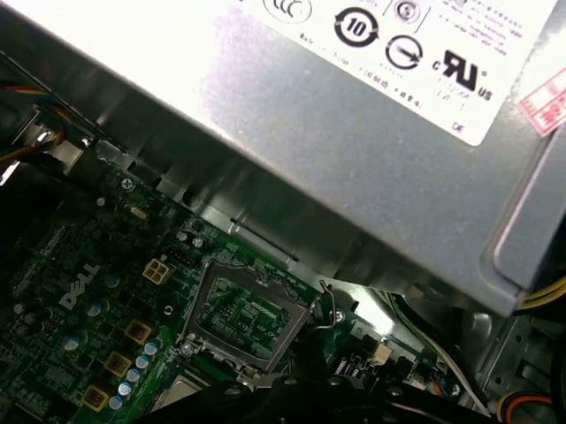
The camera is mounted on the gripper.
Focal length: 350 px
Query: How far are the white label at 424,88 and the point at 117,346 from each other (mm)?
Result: ~187 millimeters
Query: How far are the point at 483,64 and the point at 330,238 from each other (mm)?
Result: ~41 millimeters
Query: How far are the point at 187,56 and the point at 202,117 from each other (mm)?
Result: ~10 millimeters
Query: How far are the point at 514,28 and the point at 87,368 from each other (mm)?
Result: ~213 millimeters
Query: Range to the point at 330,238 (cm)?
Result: ~7.4 centimeters
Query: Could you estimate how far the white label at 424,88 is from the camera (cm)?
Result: ~5.3 centimeters
